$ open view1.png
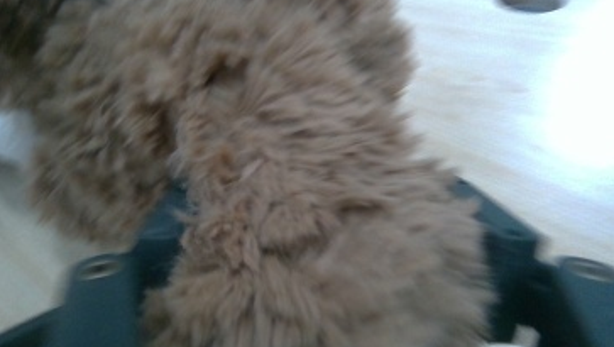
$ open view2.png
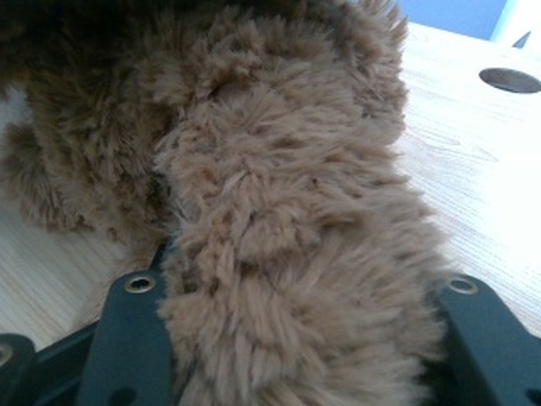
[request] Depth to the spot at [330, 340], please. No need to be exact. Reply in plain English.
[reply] That's 65 mm.
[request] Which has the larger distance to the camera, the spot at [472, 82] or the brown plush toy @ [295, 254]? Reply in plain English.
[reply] The spot at [472, 82], I'd say.
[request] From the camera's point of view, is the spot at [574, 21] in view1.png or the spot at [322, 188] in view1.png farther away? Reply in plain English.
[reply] The spot at [574, 21] in view1.png, I'd say.
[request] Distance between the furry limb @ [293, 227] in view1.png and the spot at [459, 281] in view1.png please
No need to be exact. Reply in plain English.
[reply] Approximately 34 mm.
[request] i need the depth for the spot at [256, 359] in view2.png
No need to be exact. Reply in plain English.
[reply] Around 62 mm.
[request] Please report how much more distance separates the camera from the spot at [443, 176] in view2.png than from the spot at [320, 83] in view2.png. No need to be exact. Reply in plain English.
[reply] 139 mm.
